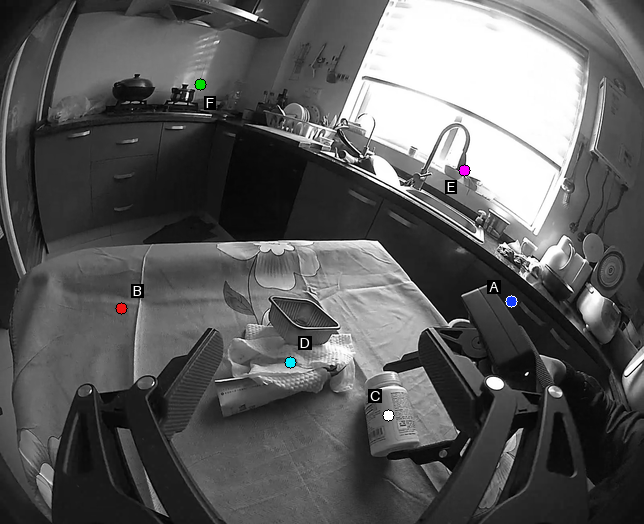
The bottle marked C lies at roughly 187 mm from the camera.
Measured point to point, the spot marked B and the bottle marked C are 302 mm apart.
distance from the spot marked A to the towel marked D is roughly 832 mm
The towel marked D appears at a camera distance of 224 mm.
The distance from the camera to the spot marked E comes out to 903 mm.
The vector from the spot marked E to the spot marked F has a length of 2014 mm.
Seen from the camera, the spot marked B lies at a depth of 212 mm.
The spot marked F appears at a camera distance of 1460 mm.
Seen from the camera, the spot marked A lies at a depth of 671 mm.
